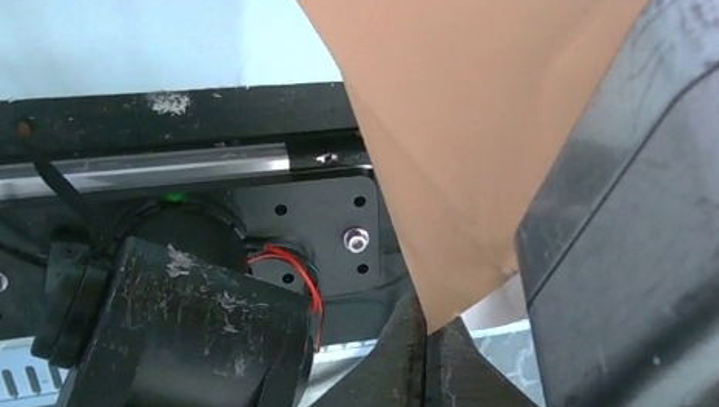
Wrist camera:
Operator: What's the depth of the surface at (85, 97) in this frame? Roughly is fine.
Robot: About 33 centimeters
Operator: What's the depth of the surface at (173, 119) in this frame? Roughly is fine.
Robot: About 34 centimeters
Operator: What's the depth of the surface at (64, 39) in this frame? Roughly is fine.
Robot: About 31 centimeters
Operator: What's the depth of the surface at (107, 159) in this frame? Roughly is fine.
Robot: About 34 centimeters
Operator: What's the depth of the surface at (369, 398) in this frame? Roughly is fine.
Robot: About 9 centimeters
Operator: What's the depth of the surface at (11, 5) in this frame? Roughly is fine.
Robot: About 30 centimeters
